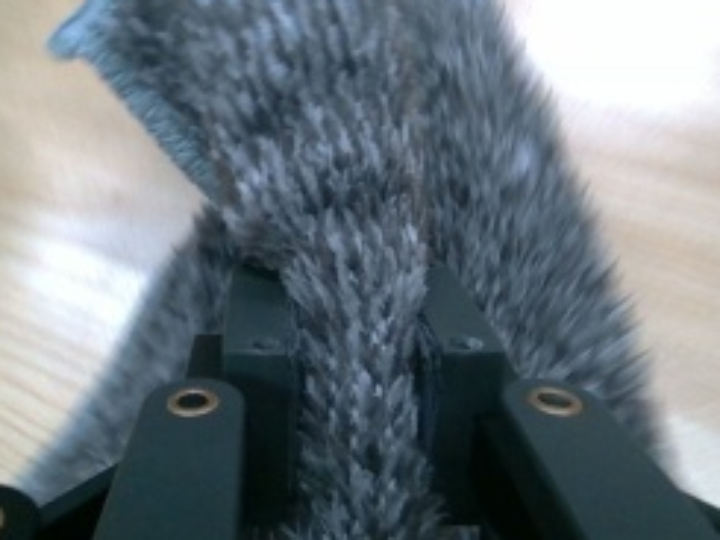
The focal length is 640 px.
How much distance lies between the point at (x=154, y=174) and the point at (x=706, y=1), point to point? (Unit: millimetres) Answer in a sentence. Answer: The actual distance between the point at (x=154, y=174) and the point at (x=706, y=1) is close to 145 mm.
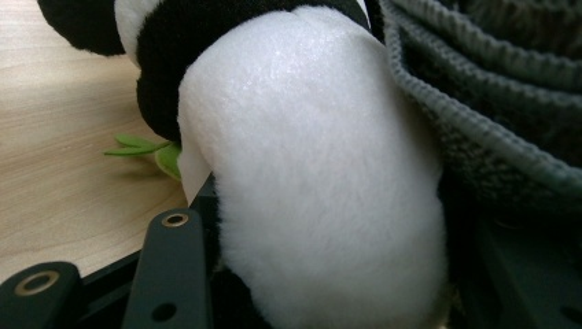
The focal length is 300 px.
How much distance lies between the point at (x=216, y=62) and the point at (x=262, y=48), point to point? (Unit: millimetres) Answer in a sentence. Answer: The actual distance between the point at (x=216, y=62) and the point at (x=262, y=48) is close to 13 mm.
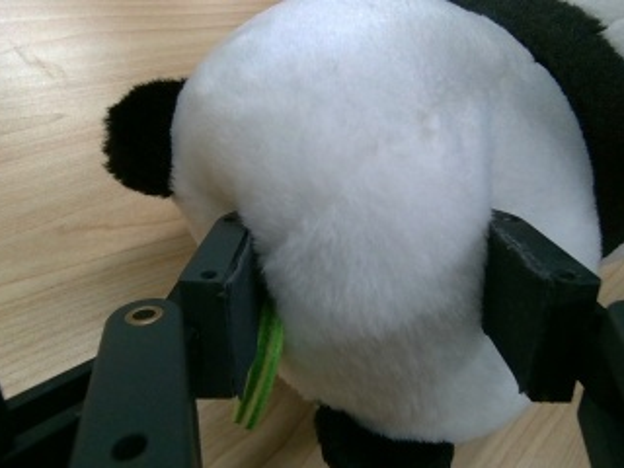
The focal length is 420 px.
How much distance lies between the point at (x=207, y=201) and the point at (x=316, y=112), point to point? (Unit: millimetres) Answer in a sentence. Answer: The actual distance between the point at (x=207, y=201) and the point at (x=316, y=112) is close to 43 mm.
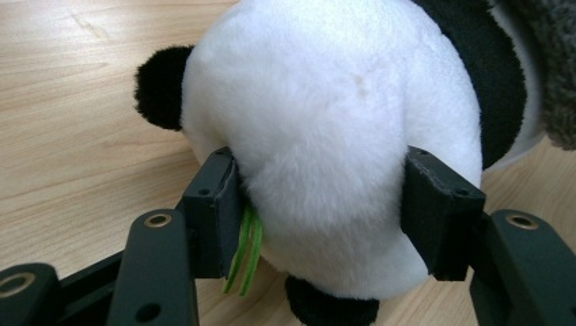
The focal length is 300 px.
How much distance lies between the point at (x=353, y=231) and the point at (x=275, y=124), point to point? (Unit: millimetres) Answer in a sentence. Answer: The actual distance between the point at (x=353, y=231) and the point at (x=275, y=124) is close to 46 mm.
